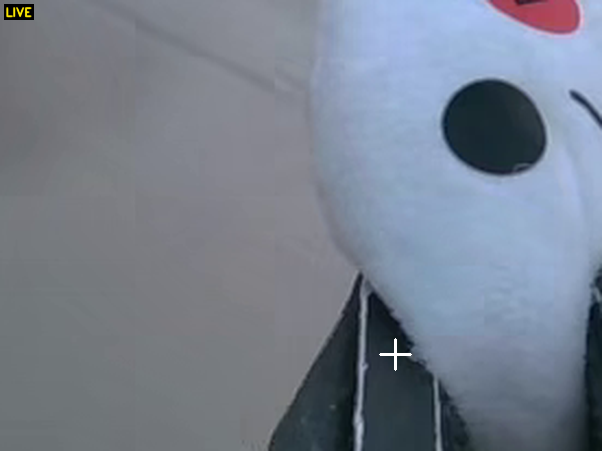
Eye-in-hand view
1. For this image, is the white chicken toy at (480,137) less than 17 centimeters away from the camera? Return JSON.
{"result": true}
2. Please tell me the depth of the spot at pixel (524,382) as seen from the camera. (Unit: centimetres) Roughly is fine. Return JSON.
{"result_cm": 7}
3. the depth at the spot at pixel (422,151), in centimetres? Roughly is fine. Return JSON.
{"result_cm": 7}
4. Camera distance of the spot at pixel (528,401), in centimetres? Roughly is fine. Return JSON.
{"result_cm": 7}
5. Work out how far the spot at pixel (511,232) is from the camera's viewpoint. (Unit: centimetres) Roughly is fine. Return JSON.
{"result_cm": 7}
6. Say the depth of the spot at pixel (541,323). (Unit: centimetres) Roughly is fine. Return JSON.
{"result_cm": 7}
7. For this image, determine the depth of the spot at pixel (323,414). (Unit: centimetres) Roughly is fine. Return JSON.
{"result_cm": 7}
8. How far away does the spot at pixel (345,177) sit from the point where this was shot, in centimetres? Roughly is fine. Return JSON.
{"result_cm": 7}
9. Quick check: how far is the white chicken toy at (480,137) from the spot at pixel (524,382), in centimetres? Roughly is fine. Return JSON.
{"result_cm": 2}
